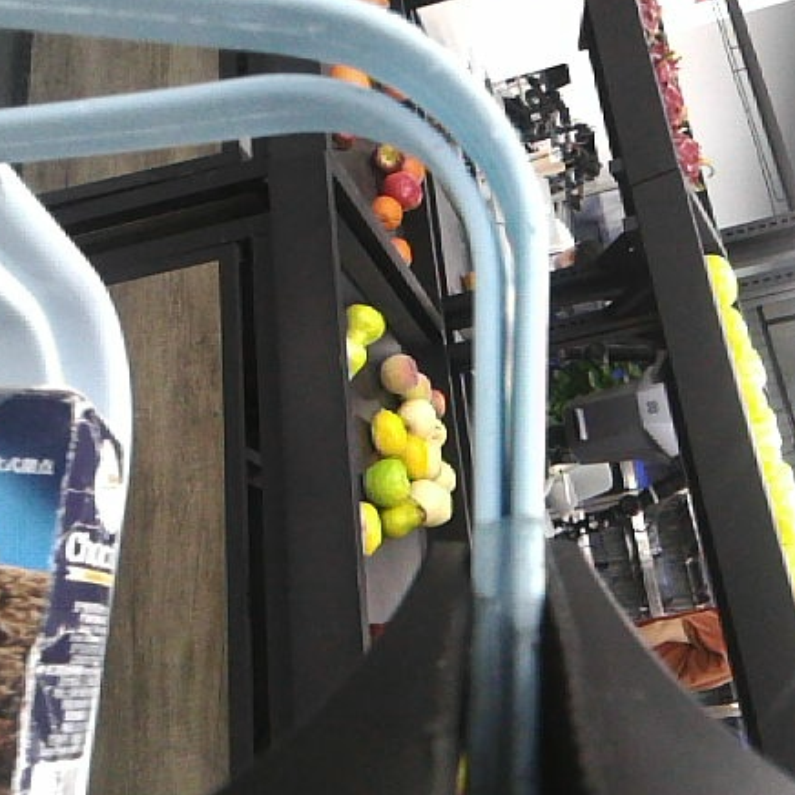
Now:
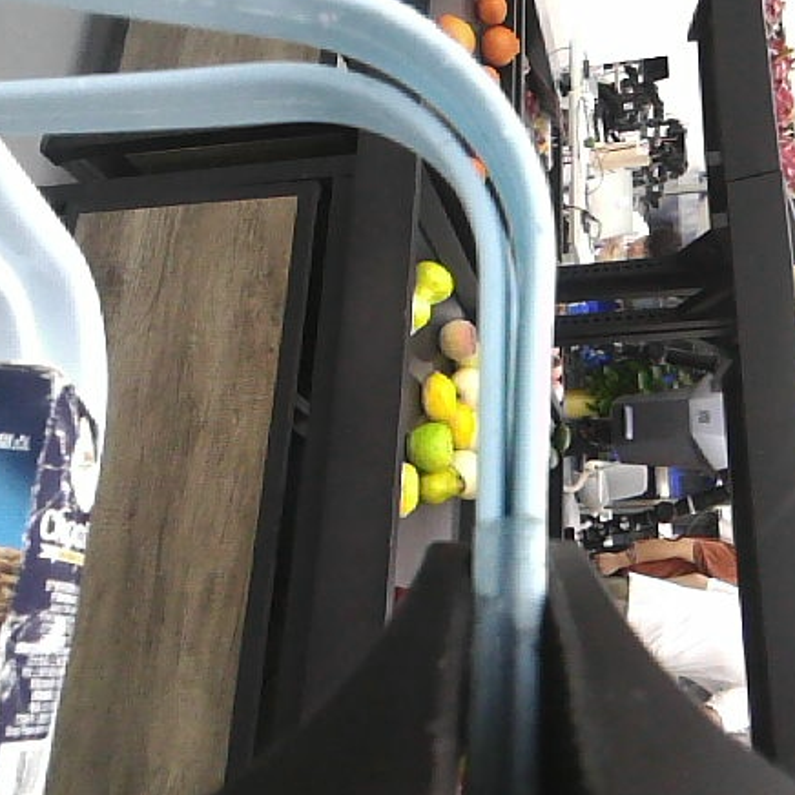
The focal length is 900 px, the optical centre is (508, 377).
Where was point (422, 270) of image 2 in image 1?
[352, 314]
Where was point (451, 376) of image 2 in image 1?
[397, 410]
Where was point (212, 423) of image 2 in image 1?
[167, 495]
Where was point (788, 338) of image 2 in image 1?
[710, 325]
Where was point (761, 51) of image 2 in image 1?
[644, 58]
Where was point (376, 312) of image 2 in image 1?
[312, 362]
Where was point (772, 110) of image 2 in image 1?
[662, 112]
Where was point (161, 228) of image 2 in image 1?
hidden
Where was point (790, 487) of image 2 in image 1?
[732, 466]
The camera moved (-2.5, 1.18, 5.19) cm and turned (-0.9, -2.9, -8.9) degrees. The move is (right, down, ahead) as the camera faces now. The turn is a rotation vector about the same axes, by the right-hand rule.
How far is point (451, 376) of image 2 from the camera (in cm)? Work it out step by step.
In image 1: (397, 410)
Lens distortion: small
Corrected for the turn = (397, 410) rotated by (0.9, 2.9, 8.9) degrees = (440, 382)
Disparity in x = 440 − 451 = -11 px
Pixels from centre = 440 − 508 = -68 px
Depth = (focal length × move right − pixels from centre × move ahead) ÷ disparity = (900 × (-2.5) − (-68) × 5.19) ÷ (-11) = (-2250 − (-352.92)) ÷ (-11) = -1897.08 ÷ (-11) = 172.5 cm
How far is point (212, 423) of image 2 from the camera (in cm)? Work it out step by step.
In image 1: (167, 495)
Lens distortion: small
Corrected for the turn = (167, 495) rotated by (0.9, 2.9, 8.9) degrees = (206, 429)
Disparity in x = 206 − 212 = -6 px, too small to triangulate
Estimated depth ≈ 133.9 cm
